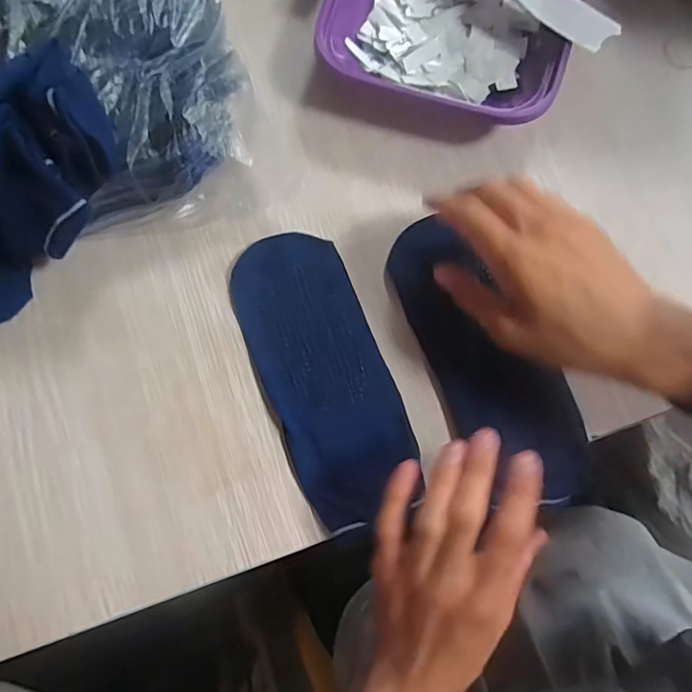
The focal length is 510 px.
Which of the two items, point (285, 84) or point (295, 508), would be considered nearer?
point (295, 508)

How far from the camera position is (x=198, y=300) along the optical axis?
372mm

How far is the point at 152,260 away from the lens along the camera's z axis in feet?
1.237

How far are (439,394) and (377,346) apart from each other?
56mm

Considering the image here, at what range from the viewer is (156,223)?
38.2 cm

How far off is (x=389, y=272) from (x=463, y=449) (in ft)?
0.477

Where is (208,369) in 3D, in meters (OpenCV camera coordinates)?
(-0.100, 0.017, 0.363)

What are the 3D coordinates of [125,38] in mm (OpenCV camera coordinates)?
(-147, -205, 327)

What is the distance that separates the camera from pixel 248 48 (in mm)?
414

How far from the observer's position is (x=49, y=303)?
37.1 centimetres

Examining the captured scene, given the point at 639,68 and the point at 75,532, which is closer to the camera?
the point at 75,532

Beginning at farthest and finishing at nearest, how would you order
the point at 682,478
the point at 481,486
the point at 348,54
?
1. the point at 682,478
2. the point at 348,54
3. the point at 481,486

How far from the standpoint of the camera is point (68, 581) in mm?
336

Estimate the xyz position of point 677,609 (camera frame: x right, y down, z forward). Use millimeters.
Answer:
(296, 235, 471)

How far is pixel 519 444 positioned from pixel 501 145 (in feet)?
0.761

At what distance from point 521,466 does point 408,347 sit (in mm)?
114

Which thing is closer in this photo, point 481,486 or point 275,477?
point 481,486

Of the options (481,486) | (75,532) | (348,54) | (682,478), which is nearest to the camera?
(481,486)

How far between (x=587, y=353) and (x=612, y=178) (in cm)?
20.0

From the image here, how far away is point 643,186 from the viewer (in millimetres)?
398

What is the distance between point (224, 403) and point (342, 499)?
0.346 feet

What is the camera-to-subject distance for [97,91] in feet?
1.064

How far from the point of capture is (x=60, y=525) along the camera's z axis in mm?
342
